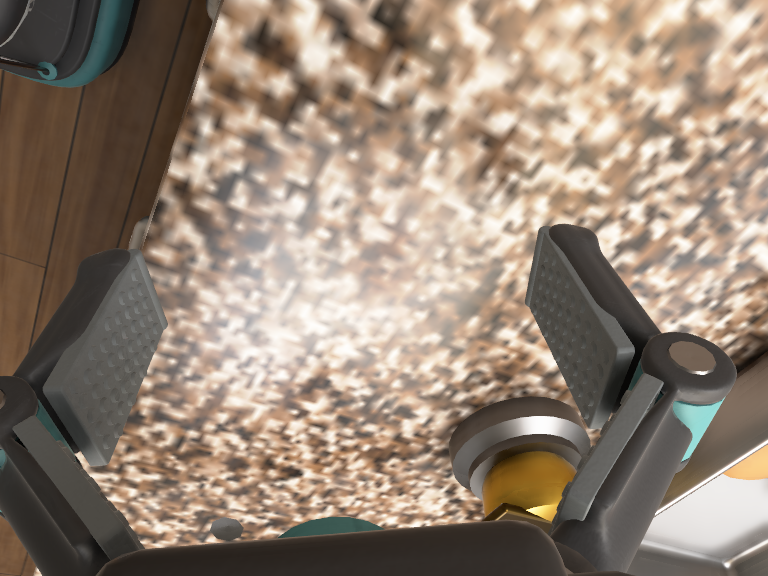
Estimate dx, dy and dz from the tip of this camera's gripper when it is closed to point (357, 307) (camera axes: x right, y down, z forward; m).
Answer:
(0.001, 0.010, 0.044)

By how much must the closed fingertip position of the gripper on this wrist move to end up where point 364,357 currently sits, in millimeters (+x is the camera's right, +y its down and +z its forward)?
(3, 29, 59)

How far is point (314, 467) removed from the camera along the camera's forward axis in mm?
237

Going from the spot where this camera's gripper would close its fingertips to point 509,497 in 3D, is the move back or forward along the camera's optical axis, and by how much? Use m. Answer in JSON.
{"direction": "forward", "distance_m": 0.062}

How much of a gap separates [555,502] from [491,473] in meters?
0.027

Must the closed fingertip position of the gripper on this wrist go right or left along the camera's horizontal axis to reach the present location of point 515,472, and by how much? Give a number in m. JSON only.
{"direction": "right", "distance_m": 0.061}

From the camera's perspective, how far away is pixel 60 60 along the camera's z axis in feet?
2.621

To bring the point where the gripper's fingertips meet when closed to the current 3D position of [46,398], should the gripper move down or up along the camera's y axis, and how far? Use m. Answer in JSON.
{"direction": "down", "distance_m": 0.024}

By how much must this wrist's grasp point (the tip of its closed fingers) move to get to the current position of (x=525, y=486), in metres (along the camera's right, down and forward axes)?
(0.063, 0.078, 0.060)

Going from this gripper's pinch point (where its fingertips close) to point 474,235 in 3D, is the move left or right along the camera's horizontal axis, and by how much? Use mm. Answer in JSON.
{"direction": "right", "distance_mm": 38}

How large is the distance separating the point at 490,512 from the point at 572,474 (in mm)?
35

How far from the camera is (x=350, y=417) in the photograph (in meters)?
0.217

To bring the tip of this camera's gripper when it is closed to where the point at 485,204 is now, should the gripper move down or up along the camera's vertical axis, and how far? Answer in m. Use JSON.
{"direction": "up", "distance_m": 0.022}

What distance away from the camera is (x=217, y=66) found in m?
0.129

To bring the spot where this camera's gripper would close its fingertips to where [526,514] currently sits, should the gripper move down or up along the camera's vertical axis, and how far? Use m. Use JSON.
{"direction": "down", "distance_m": 0.087}

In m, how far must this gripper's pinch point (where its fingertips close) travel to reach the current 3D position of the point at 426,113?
0.048

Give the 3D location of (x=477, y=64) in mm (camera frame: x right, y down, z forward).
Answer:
(24, -56, 133)

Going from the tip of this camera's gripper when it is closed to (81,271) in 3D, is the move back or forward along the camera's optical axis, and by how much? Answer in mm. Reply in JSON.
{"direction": "back", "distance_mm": 18}

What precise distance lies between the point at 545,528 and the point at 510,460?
0.089 feet

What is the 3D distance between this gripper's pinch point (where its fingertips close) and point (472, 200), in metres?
0.048
